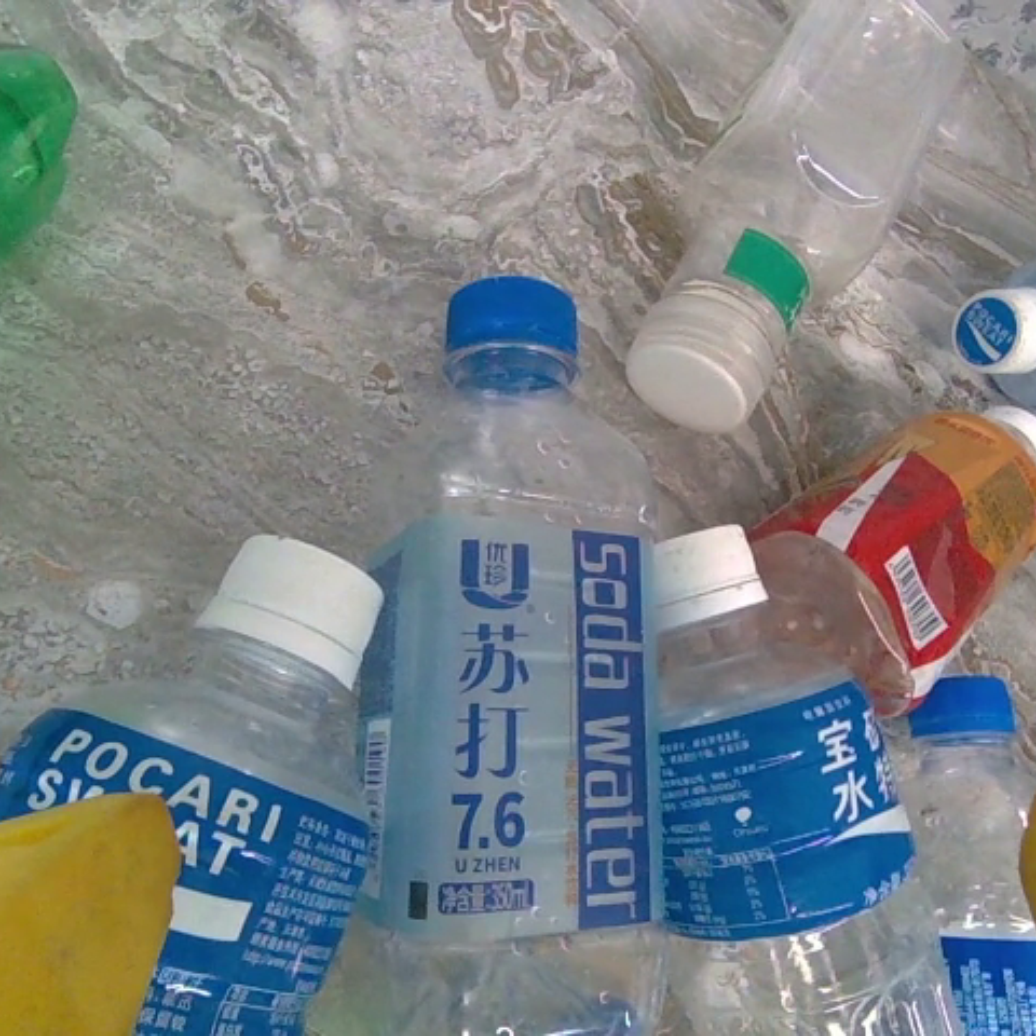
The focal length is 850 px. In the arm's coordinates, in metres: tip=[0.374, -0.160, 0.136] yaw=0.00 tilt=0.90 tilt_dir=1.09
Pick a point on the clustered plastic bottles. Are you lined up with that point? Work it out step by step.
Clustered plastic bottles: at (508, 713)
Going straight down, the gripper lands at: (406, 826)
Error right in the image ≈ 0.016 m
Error up in the image ≈ 0.019 m
Image right, in the arm's axes = (cos(yaw), sin(yaw)) = (cos(0.00), sin(0.00)) = (1.000, 0.000)
Image up, in the arm's axes = (-sin(yaw), cos(yaw)) = (0.000, 1.000)
Move = error right · image right + error up · image up = 0.016 · (1.000, 0.000) + 0.019 · (0.000, 1.000) = (0.016, 0.019) m
Target = tip + move = (0.374, -0.160) + (0.016, 0.019) = (0.390, -0.141) m
Distance to move = √(0.016² + 0.019²) = 0.025 m
Lined up (within 0.02 m)? 0.025 ≥ 0.02, so no
